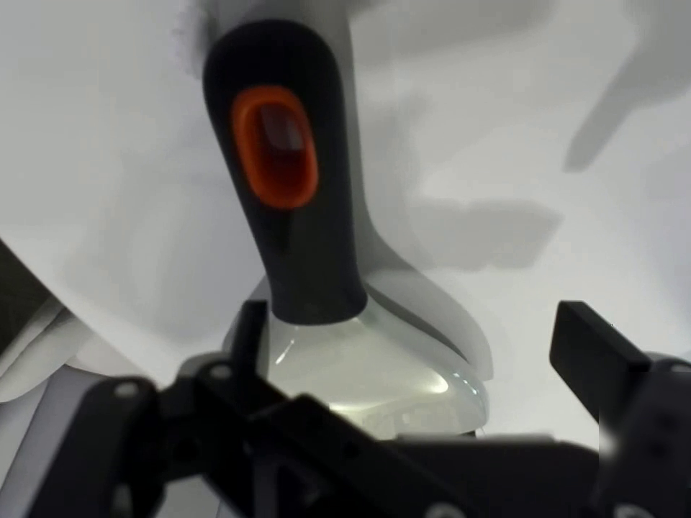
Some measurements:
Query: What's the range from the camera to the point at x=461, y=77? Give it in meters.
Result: 0.161 meters
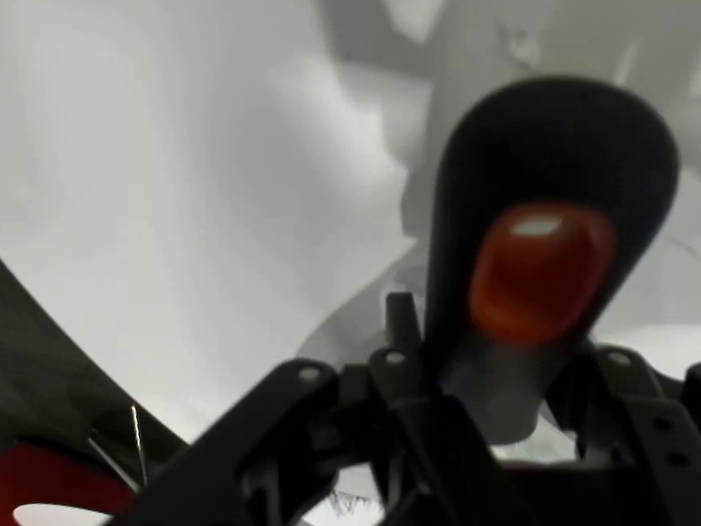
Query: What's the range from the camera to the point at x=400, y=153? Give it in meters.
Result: 0.163 meters
